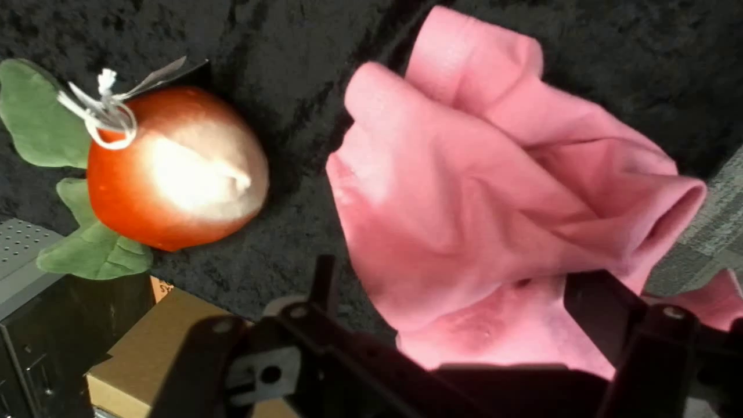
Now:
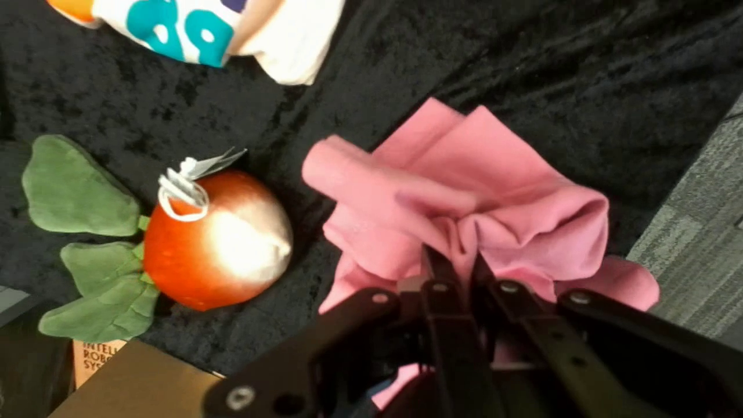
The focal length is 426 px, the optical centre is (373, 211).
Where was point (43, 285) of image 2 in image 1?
[57, 222]
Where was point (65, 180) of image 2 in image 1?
[36, 110]
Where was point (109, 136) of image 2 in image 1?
[70, 57]
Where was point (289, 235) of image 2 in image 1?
[252, 164]
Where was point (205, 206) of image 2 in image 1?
[131, 131]
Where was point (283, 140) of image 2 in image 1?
[245, 44]
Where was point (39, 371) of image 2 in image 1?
[140, 292]
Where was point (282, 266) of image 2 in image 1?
[252, 202]
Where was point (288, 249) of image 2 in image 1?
[249, 182]
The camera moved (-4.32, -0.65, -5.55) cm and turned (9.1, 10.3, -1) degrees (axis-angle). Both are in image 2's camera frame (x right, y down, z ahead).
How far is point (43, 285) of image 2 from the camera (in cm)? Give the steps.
In image 1: (57, 222)
Lens distortion: small
Corrected for the turn = (57, 222) rotated by (-9.1, -10.3, 1) degrees = (-90, 291)
Parallax in x = -90 − 43 = -133 px
Pixels from centre = -90 − 373 = -463 px
Depth = (focal length × move right − pixels from centre × move ahead) ÷ parallax = (426 × (-4.32) − (-463) × (-5.55)) ÷ (-133) = (-1840.32 − 2569.65) ÷ (-133) = -4409.97 ÷ (-133) = 33.2 cm
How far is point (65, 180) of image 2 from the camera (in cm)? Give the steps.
In image 1: (36, 110)
Lens distortion: small
Corrected for the turn = (36, 110) rotated by (-9.1, -10.3, 1) degrees = (-96, 160)
Parallax in x = -96 − 65 = -161 px
Pixels from centre = -96 − 373 = -469 px
Depth = (focal length × move right − pixels from centre × move ahead) ÷ parallax = (426 × (-4.32) − (-469) × (-5.55)) ÷ (-161) = (-1840.32 − 2602.95) ÷ (-161) = -4443.27 ÷ (-161) = 27.6 cm
